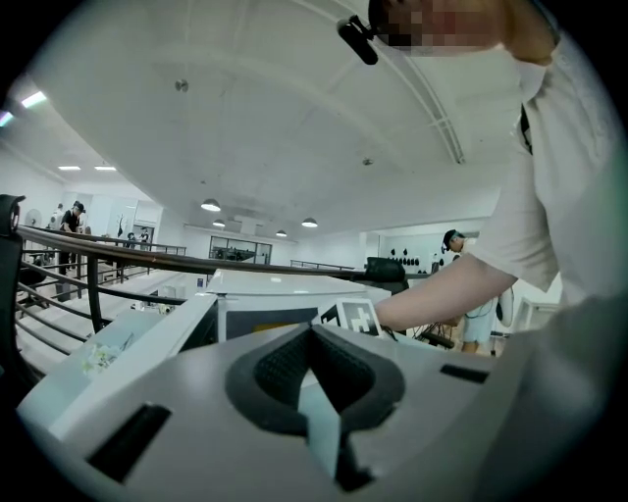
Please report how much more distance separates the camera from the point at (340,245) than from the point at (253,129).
10.4 ft
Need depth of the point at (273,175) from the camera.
12.9 ft
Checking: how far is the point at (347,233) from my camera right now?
17.7 ft
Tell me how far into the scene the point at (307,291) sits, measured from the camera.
0.9 ft
